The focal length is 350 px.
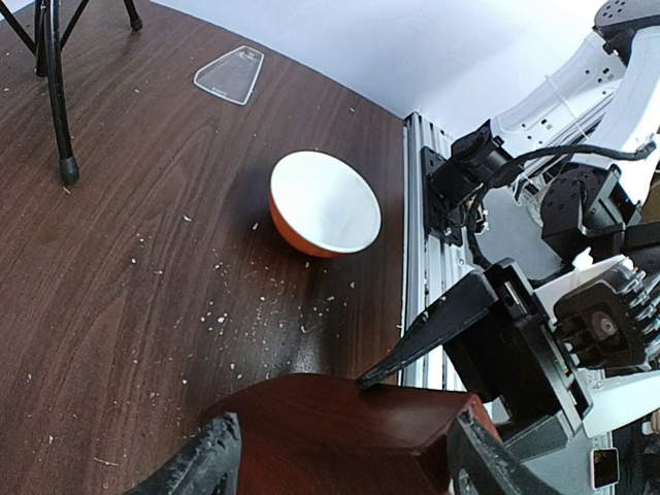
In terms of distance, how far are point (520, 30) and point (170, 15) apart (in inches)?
23.92

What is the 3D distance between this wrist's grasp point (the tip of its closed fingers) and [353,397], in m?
0.06

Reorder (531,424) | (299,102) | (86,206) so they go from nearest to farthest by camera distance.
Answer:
1. (531,424)
2. (86,206)
3. (299,102)

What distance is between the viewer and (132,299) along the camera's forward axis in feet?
0.80

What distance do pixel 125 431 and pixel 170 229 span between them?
17.7 centimetres

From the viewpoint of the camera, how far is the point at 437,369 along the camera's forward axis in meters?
0.37

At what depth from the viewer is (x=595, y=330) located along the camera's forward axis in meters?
0.10

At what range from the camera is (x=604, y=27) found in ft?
0.80

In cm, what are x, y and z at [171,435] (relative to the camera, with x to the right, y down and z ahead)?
(-12.4, 13.0, 21.2)

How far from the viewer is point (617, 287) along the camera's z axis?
0.09m

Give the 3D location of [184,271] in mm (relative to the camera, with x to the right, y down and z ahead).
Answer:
(-134, 12, 278)

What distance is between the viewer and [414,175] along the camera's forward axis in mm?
521

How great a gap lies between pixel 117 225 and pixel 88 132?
0.12 m

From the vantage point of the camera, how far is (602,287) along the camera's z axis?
94 mm

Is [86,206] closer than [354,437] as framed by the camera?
No

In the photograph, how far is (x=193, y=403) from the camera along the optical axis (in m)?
0.23

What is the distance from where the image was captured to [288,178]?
33.4 centimetres

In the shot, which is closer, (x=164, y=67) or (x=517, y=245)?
(x=164, y=67)

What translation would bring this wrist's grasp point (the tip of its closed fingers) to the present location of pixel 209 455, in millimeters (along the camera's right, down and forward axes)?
(-33, -4, -21)

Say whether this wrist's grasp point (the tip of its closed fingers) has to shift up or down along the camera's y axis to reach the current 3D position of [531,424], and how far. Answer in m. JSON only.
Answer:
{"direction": "down", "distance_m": 0.029}

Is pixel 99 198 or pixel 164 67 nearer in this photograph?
pixel 99 198

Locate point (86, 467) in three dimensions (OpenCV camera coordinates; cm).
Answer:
(-17.7, 14.6, 16.7)

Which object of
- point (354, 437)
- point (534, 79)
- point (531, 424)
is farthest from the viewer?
point (534, 79)

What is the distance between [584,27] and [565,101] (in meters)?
0.33

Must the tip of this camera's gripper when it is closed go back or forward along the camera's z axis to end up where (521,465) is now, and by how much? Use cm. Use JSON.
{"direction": "back", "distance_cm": 3.2}

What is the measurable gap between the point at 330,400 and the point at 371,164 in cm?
38.7

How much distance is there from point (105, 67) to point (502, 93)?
2.226 feet
